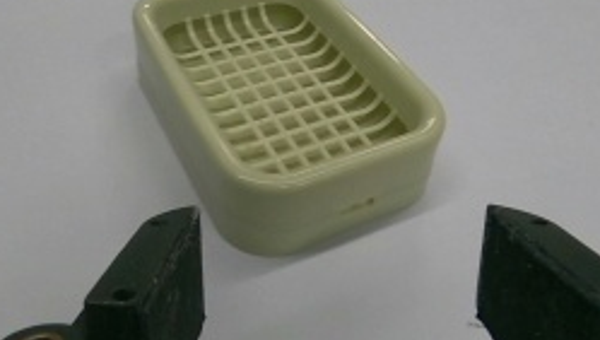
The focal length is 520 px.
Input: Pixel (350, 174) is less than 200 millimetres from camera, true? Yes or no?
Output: yes
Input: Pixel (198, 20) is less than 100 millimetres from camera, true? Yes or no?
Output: no
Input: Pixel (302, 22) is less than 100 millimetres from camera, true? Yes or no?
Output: no
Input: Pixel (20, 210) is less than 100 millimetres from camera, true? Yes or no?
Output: no
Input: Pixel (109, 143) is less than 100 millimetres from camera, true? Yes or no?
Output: no
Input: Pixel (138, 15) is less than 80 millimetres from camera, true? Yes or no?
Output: no
